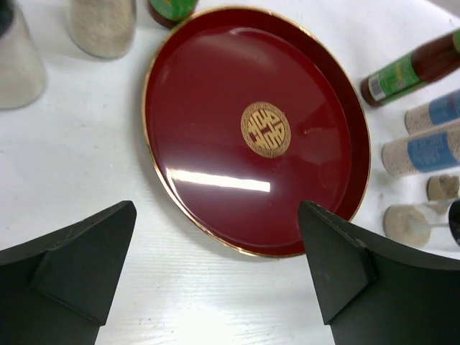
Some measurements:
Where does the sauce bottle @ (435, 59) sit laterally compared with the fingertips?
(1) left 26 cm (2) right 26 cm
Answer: (2)
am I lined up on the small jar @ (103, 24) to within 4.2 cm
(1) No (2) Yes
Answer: (1)
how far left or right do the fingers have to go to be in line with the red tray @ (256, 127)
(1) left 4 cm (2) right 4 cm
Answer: (2)
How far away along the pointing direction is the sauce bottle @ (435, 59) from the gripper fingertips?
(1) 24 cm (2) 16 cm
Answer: (1)
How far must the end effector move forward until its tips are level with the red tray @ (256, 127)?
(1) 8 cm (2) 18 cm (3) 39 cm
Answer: (2)
